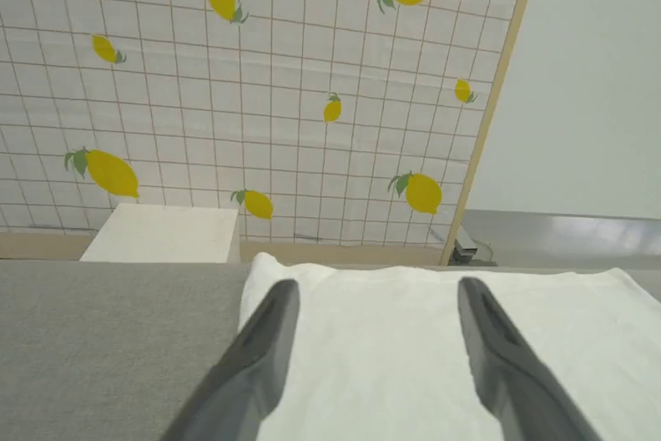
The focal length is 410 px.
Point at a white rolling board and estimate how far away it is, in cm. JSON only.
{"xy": [149, 234], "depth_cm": 71.9}
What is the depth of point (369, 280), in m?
0.334
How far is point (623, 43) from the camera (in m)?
0.896
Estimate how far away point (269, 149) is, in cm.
75.9
